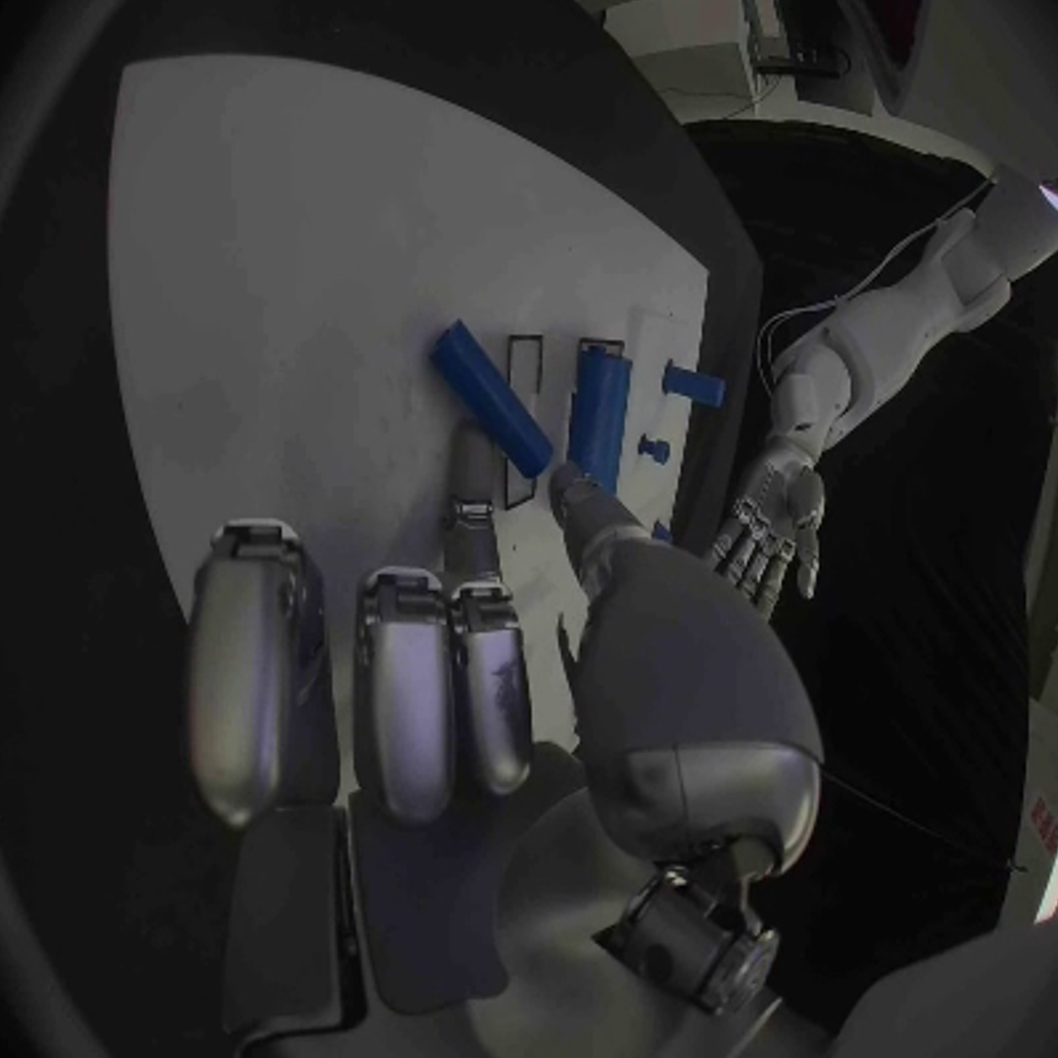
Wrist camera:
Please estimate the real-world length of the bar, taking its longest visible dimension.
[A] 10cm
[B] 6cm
B

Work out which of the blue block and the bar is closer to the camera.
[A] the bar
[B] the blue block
A

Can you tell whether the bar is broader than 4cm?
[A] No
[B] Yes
A

